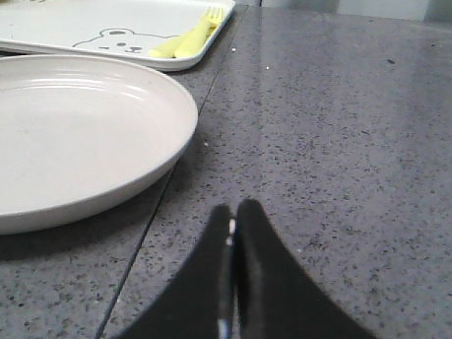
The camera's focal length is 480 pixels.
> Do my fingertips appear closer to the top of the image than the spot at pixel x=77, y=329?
Yes.
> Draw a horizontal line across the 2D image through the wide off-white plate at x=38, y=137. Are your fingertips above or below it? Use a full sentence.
The fingertips appear below the wide off-white plate at x=38, y=137 in the 2D image.
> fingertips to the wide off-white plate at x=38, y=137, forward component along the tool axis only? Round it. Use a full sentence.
Along the gripper's pointing direction, the wide off-white plate at x=38, y=137 lies ahead of the fingertips by 7 inches.
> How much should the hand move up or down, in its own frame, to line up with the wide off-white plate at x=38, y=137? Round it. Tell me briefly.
Move the gripper 2 inches down.
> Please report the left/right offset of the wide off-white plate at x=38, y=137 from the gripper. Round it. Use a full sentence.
The arm's lateral step to align the jaws with the wide off-white plate at x=38, y=137 is 5 inches left.
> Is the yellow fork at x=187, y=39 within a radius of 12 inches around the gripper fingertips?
No
